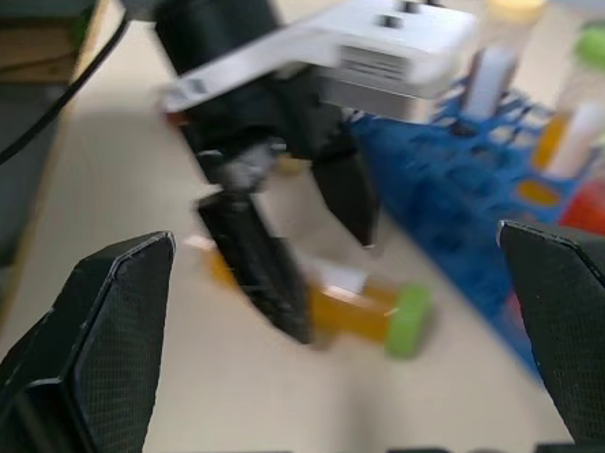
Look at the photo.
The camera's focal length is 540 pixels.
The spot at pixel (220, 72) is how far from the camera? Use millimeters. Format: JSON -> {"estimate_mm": 178}
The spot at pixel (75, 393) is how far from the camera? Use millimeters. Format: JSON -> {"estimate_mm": 61}
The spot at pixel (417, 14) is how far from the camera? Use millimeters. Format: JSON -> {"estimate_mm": 176}
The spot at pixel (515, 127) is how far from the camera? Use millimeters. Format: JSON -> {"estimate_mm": 349}
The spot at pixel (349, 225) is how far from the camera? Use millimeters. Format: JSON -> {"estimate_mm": 278}
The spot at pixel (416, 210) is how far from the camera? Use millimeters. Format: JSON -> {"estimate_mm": 296}
